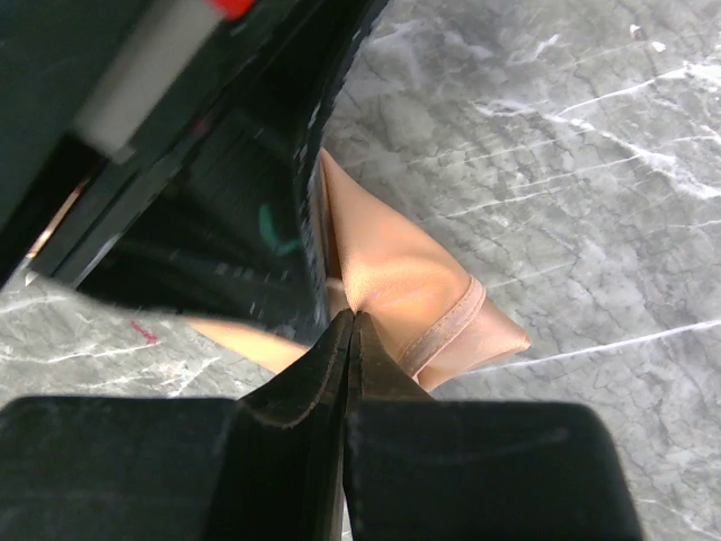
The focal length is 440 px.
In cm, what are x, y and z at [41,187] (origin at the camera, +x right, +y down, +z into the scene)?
(-5.6, -1.4, 7.4)

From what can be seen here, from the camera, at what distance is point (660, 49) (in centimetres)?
16.0

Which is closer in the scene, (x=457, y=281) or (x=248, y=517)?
(x=248, y=517)

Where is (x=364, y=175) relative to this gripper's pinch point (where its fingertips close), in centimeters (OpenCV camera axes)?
(0.3, -5.5, 2.6)

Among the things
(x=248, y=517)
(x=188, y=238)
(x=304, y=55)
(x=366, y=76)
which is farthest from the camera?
(x=366, y=76)

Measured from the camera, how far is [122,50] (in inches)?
2.37

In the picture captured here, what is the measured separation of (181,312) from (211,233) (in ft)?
0.083

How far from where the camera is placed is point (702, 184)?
0.174m

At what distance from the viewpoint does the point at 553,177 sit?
0.572ft

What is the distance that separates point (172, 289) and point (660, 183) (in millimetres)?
182

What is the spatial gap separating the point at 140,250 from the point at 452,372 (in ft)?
0.359

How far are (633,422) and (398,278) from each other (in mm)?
150

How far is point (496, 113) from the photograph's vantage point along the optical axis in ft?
0.550

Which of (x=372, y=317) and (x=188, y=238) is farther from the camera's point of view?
(x=372, y=317)

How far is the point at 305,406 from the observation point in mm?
74

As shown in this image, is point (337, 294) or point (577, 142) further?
point (577, 142)

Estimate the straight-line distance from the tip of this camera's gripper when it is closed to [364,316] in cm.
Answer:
1.1

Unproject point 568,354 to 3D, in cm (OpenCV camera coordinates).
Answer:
(8.9, 3.9, 19.7)

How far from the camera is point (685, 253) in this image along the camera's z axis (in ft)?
0.599

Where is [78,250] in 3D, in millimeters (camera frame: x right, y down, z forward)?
(-62, -4, 94)

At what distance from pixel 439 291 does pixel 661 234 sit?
106mm

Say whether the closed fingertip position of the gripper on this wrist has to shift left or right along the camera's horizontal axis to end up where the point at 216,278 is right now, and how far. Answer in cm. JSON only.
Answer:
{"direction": "left", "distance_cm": 3.7}

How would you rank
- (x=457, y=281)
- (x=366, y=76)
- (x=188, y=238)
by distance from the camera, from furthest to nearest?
(x=366, y=76)
(x=457, y=281)
(x=188, y=238)

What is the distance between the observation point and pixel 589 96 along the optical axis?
0.542 feet

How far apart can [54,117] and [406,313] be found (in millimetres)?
106

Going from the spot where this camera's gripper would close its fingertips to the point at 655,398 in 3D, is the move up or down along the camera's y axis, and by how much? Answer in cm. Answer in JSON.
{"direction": "down", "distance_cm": 4.2}

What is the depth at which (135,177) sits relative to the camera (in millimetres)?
81
